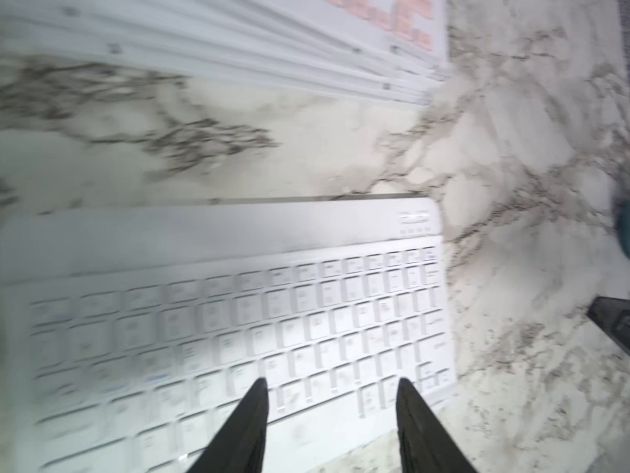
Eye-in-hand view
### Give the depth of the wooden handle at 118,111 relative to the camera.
The camera can't see the wooden handle from here.

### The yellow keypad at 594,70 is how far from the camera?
No yellow keypad in view, so I can't say.

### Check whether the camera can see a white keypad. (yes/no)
yes

